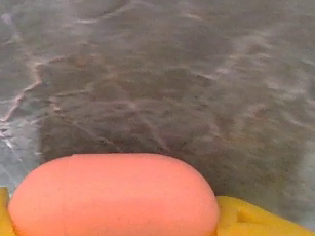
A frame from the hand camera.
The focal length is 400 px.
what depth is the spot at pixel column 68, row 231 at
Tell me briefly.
About 0.08m.

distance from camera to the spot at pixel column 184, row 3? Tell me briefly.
Depth: 0.08m.

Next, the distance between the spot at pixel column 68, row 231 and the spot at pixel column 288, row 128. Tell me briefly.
It comes to 0.05m.

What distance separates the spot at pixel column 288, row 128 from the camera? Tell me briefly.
It's roughly 0.09m from the lens.

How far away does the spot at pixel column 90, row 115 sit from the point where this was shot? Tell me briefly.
Depth: 0.09m.

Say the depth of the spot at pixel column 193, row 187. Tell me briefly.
0.08m.

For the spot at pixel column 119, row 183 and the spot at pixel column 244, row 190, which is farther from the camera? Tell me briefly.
That's the spot at pixel column 244, row 190.

